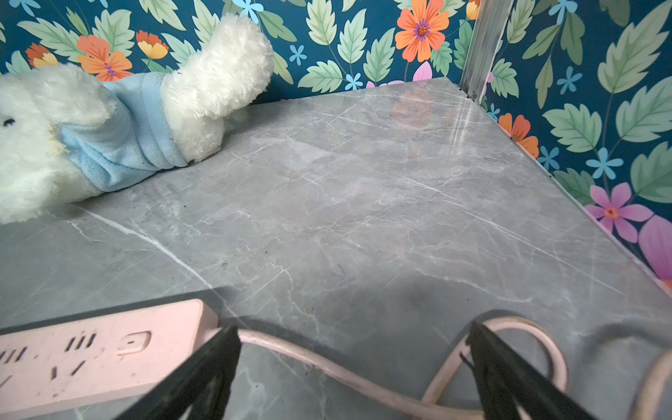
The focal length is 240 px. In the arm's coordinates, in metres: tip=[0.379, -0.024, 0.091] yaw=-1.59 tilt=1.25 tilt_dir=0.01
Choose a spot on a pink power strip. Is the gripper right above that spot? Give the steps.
Pink power strip: pixel (92, 361)
Going straight down, the gripper lands at: (357, 379)
Error right in the image ≈ -0.154 m
Error up in the image ≈ 0.004 m
Image right, in the arm's axes = (cos(yaw), sin(yaw)) = (cos(-1.59), sin(-1.59)) = (-0.019, -1.000)
Image up, in the arm's axes = (-sin(yaw), cos(yaw)) = (1.000, -0.019)
Move = error right * image right + error up * image up = -0.154 * (-0.019, -1.000) + 0.004 * (1.000, -0.019) = (0.007, 0.154) m
New position = tip + move = (0.379, -0.024) + (0.007, 0.154) = (0.386, 0.130) m
Length of the move = sqrt(0.007^2 + 0.154^2) = 0.154 m
Lined up (within 0.02 m)? 0.154 >= 0.02, so no
